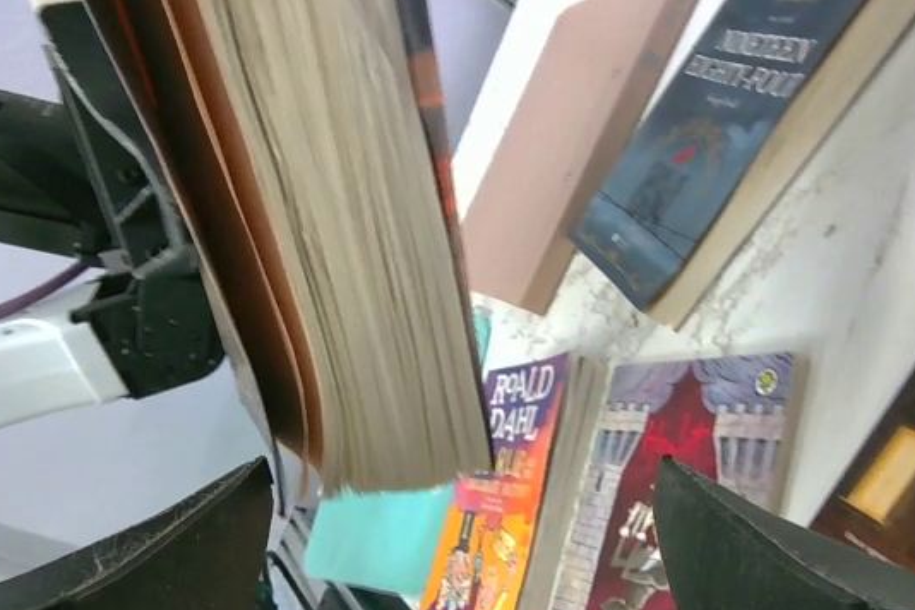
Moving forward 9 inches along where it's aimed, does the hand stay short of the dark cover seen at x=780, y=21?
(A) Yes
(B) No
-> (A) Yes
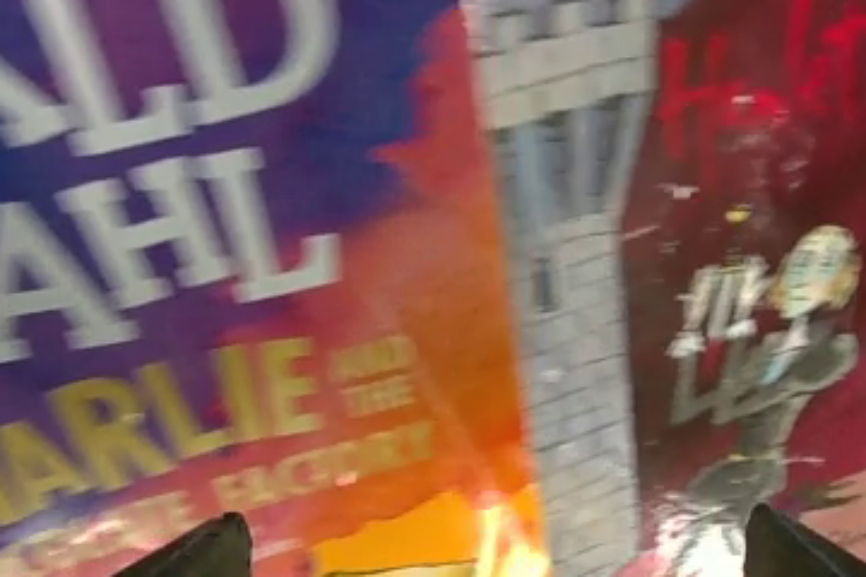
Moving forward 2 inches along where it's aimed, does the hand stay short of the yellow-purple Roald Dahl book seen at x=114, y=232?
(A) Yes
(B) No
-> (B) No
